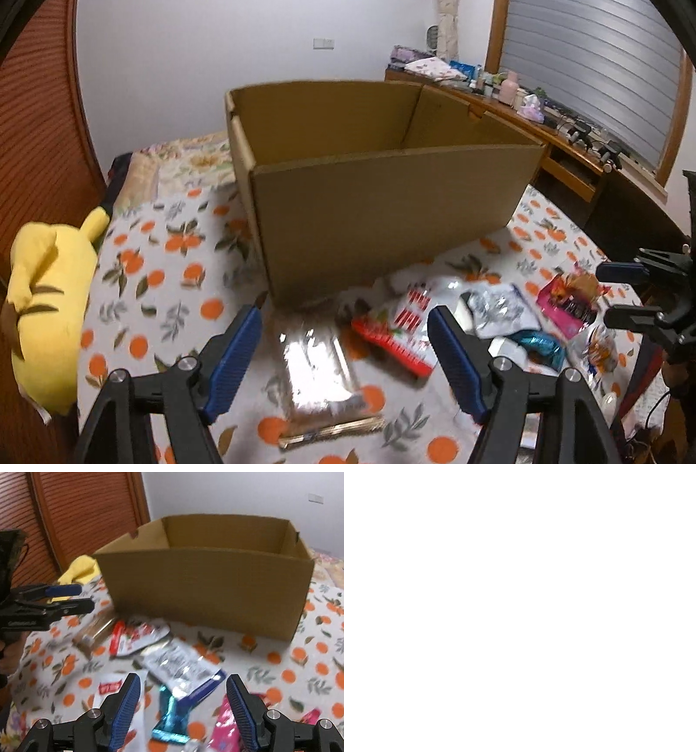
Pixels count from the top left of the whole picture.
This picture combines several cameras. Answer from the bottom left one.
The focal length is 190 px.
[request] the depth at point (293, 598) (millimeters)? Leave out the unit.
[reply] 180
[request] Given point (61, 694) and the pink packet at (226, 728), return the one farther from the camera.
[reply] point (61, 694)
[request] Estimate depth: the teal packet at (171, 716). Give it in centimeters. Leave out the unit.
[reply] 16
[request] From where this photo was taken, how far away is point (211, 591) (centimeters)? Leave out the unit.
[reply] 23
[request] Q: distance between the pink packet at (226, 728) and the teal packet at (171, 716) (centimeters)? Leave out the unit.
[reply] 6
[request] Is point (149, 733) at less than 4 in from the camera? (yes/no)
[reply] No
